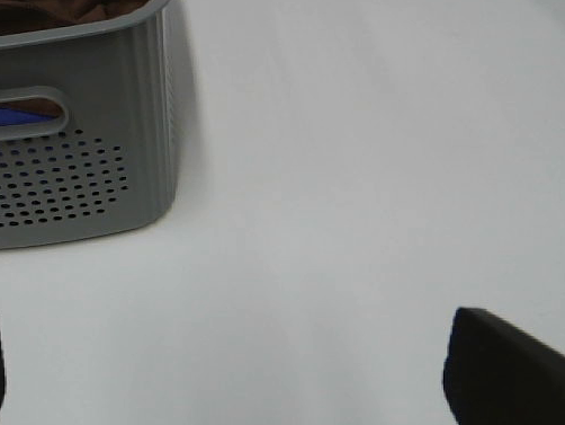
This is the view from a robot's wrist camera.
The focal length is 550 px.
Input: Where's the grey perforated basket seen at (26, 183) relative to the claw, left or right?
Output: left
Input: Along the approach vector, what's the offset from the TCP to the grey perforated basket seen at (26, 183) in metres?
Output: 0.253 metres
